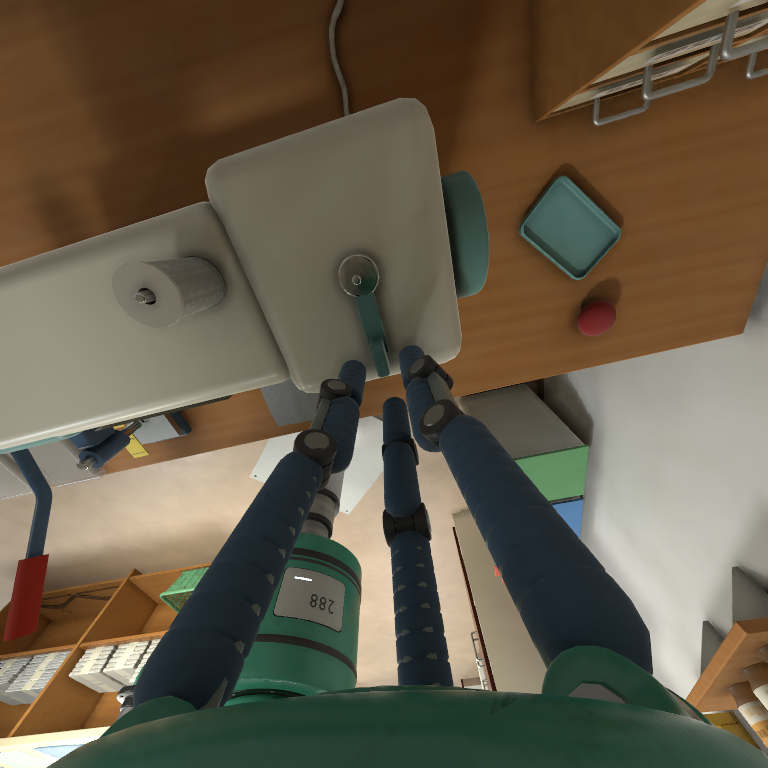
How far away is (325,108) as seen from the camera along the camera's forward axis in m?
0.34

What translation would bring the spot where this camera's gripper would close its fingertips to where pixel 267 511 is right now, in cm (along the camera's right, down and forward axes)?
(-3.2, 3.0, -9.4)

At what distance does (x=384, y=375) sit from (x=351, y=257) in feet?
0.23

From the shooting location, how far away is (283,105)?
0.34 metres

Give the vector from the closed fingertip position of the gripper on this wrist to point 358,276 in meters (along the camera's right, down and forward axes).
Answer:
(-0.015, -0.060, -0.017)

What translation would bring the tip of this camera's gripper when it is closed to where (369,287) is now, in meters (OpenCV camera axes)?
(-0.010, -0.060, 0.001)

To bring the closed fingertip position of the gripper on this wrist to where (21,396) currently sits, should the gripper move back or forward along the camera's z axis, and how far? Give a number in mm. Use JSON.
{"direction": "forward", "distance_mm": 38}

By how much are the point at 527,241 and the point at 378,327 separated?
359 millimetres

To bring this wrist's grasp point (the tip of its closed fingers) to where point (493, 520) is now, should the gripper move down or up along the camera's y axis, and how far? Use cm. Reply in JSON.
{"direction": "down", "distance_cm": 2.5}

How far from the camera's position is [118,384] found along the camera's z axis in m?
0.20

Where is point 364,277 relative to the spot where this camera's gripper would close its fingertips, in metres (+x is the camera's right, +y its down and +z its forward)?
(-0.013, -0.065, -0.002)

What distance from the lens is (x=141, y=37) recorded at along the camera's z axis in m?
0.32

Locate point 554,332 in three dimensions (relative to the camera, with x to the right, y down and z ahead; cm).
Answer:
(28.7, -8.7, 47.7)

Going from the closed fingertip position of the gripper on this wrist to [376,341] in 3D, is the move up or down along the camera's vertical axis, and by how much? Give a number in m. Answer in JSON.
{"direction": "up", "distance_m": 0.029}

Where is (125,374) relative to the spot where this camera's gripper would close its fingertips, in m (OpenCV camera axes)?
(-0.182, -0.009, 0.030)

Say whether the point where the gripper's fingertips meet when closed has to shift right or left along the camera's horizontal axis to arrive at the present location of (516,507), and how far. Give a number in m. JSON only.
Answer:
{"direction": "right", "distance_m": 0.024}

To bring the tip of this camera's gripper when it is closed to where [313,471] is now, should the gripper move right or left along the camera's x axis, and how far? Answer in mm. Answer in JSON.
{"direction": "left", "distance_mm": 24}

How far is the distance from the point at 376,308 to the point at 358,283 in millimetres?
25

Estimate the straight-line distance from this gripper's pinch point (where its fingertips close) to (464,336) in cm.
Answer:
34.9

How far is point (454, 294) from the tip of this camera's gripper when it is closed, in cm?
7.5
